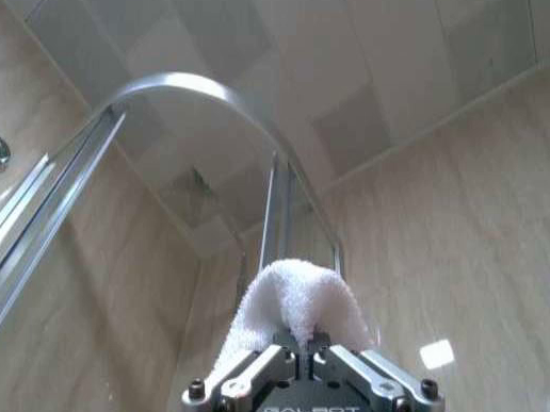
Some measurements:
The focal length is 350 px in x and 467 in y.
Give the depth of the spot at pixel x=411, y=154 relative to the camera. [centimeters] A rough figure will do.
160 centimeters.

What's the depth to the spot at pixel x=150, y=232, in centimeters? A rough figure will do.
180 centimeters.

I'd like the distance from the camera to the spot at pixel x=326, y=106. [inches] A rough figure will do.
63 inches.

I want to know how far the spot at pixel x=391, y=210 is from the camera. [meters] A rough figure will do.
1.49 meters.

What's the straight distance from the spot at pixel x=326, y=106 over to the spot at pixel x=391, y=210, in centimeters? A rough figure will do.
46 centimeters.

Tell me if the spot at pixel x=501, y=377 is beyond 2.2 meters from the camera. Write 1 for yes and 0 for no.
0

